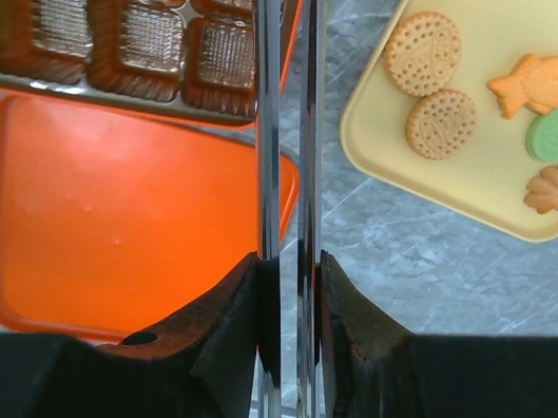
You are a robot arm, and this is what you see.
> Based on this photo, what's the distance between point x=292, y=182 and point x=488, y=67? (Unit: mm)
149
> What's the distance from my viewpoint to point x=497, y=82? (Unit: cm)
26.2
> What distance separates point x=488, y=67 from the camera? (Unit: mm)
261
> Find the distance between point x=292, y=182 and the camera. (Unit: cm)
28.4
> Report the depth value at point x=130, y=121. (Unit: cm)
25.7
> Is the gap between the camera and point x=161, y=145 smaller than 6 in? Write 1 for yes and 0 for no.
0
